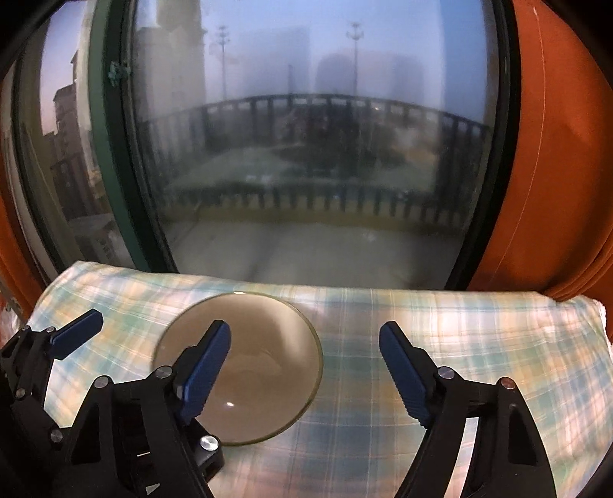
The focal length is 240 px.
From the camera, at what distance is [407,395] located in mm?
73

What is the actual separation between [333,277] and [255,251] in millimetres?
187

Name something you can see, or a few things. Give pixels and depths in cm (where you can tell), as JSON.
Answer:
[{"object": "large window", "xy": [307, 153]}, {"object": "cloth-covered table", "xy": [460, 345], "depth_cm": 21.7}]

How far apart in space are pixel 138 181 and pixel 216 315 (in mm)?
439

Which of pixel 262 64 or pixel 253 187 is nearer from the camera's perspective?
pixel 262 64

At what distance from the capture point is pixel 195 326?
181 millimetres

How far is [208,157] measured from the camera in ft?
1.298

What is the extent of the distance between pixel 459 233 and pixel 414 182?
0.514ft

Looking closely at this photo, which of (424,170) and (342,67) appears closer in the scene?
(342,67)

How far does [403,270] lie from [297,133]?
0.362m

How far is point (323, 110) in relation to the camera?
32.5 centimetres

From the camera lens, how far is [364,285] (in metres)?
0.547

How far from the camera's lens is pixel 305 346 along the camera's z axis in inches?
6.44

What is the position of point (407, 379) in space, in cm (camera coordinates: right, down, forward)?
(3.9, 4.4, 7.5)

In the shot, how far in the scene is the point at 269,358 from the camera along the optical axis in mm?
189

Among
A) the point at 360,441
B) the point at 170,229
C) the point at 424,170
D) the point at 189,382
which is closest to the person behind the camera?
the point at 189,382

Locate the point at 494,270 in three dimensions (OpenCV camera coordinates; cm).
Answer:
(29.2, 1.1, 27.7)

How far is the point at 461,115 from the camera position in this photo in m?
0.278
